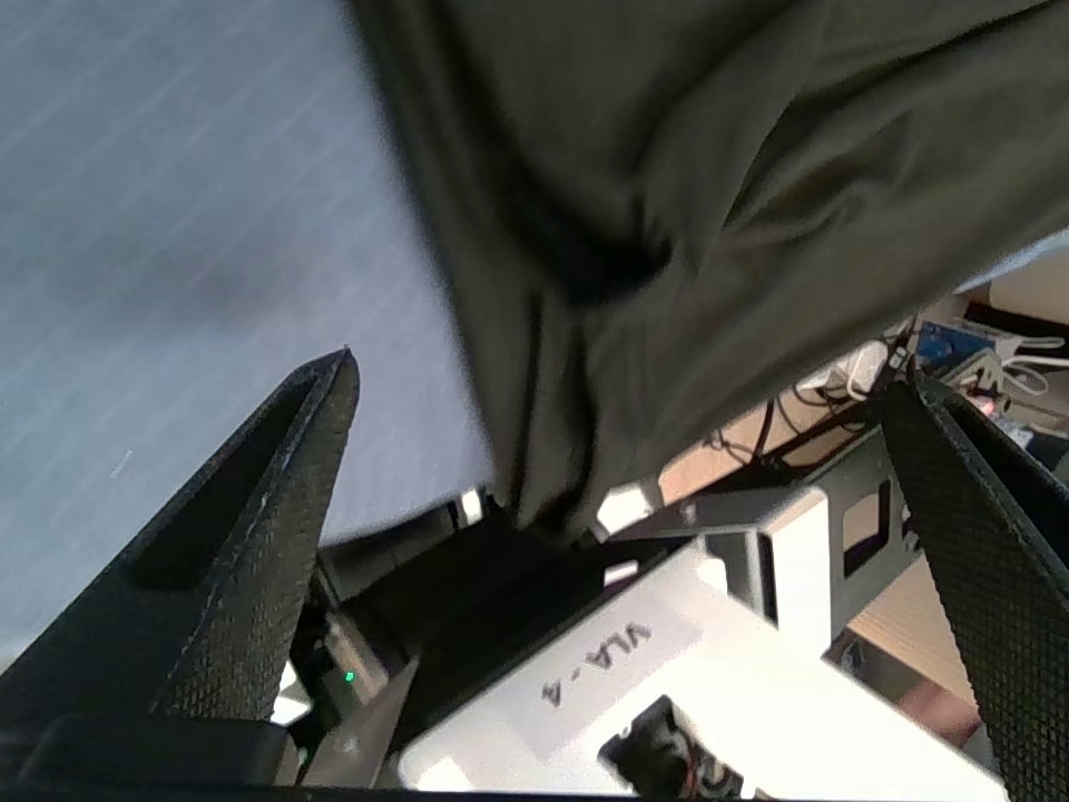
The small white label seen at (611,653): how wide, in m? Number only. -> 0.041
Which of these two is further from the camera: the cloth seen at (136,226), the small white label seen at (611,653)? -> small white label
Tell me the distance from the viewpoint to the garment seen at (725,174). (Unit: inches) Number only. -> 6.4
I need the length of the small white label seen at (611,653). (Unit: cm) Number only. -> 9.4
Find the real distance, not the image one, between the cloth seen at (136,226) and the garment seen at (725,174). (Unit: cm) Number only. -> 11.8
